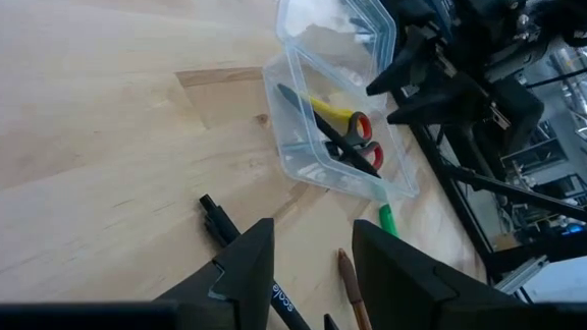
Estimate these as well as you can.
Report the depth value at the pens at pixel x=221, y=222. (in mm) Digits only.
188

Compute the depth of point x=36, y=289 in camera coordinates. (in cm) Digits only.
11.6

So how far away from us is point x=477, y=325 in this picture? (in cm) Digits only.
4.8

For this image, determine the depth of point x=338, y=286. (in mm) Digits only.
264

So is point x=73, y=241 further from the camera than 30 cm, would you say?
no

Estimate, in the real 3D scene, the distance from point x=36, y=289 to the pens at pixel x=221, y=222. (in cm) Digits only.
9.0

